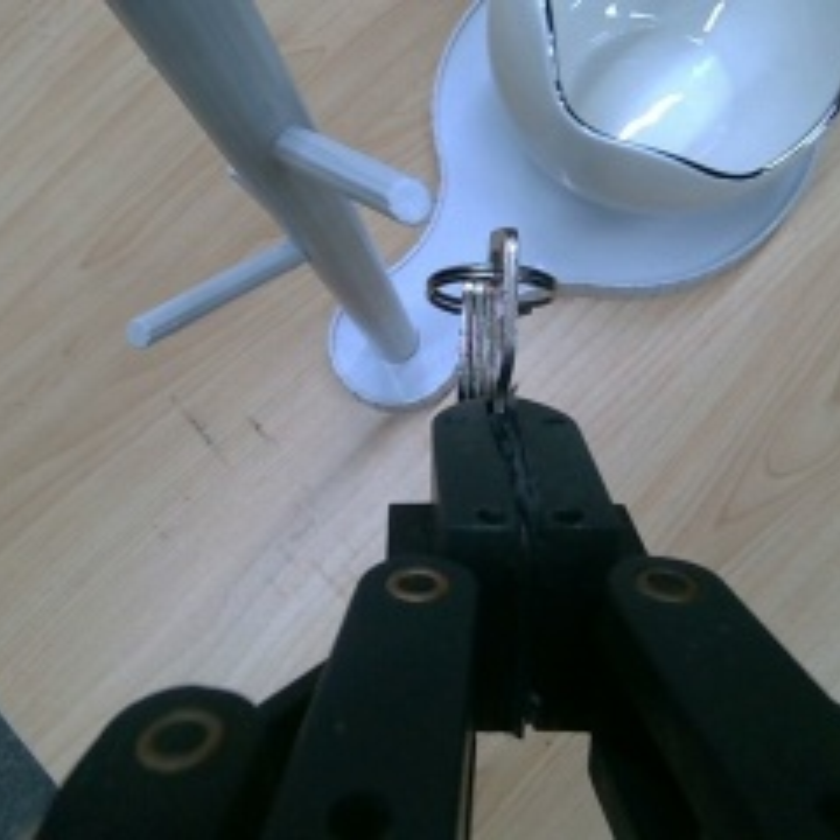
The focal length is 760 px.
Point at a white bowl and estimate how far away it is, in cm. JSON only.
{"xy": [670, 96], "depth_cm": 32.7}
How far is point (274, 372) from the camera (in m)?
0.34
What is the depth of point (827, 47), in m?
0.28
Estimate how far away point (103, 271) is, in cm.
35.7
